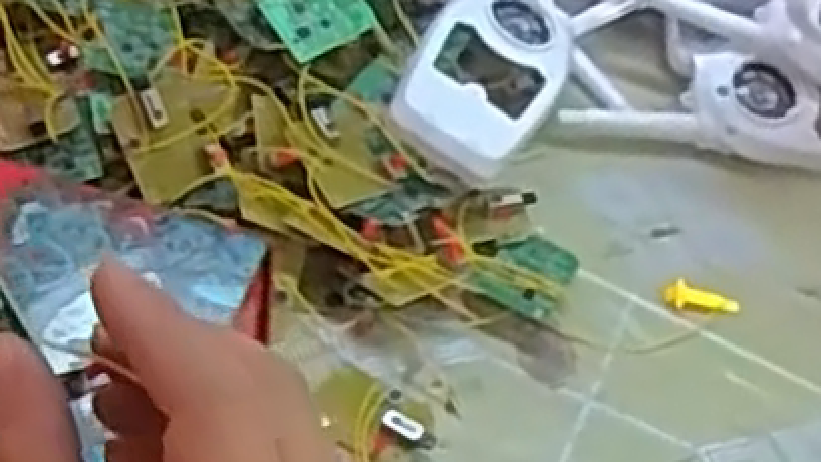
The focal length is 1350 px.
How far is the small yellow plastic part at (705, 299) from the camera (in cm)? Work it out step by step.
Endpoints: (665, 286), (737, 314)
Actual size ≈ 3.0 cm
Apparent size = √((737 − 665)² + (314 − 286)²) = 77 px
Distance = focal length × actual size / apparent size = 1350 × 3.0 / 77 = 52.6 cm
